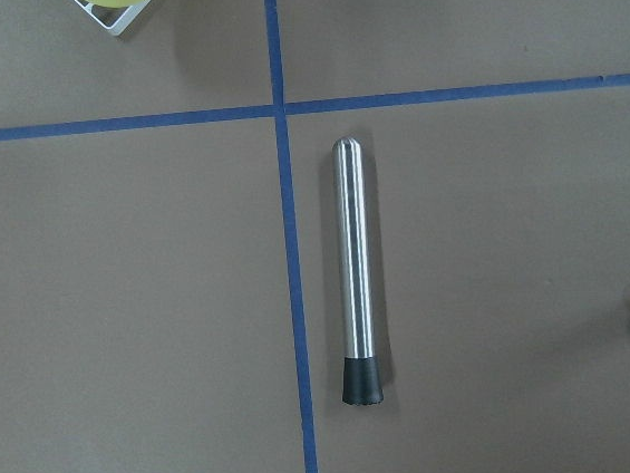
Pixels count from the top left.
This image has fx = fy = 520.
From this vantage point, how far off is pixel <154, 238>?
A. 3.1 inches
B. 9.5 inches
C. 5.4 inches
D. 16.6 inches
D
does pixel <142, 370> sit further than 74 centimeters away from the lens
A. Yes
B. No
B
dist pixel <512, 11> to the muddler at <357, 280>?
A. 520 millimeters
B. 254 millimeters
B
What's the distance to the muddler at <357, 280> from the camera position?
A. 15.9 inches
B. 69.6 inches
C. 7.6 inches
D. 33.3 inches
A
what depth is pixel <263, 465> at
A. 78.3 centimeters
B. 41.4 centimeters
B
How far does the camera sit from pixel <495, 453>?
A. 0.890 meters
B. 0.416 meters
B
